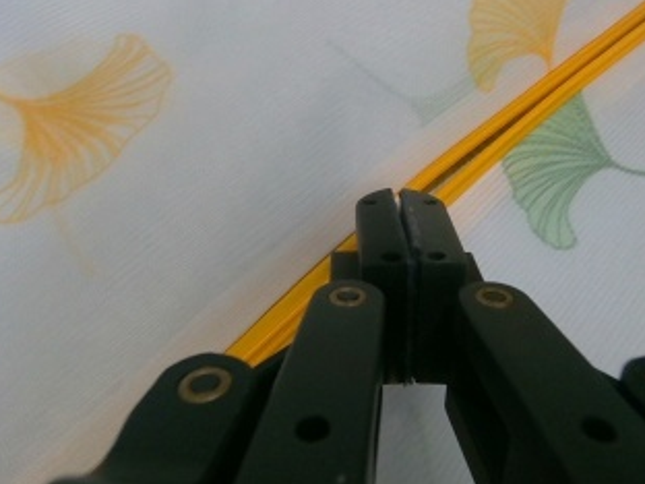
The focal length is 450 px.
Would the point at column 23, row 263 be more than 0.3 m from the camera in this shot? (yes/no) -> no
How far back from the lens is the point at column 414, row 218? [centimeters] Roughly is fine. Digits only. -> 9
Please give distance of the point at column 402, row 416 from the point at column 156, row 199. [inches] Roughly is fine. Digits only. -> 3
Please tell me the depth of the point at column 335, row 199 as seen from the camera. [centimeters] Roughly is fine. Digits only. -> 12
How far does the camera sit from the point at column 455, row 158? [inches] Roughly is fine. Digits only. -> 5
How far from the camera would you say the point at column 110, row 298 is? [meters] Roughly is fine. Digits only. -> 0.11
